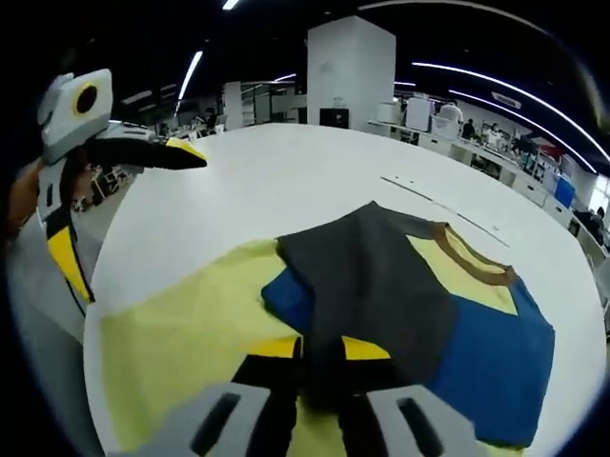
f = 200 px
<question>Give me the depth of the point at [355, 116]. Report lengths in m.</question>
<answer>In this image, the depth of the point at [355, 116] is roughly 2.306 metres.</answer>
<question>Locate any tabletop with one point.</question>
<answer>[248, 181]</answer>
